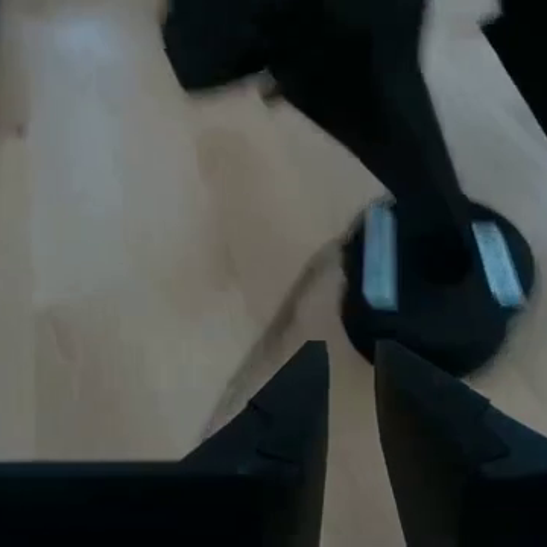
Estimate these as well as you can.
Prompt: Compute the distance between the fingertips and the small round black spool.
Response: The small round black spool is located 6.5 cm from the end effector's fingertips.

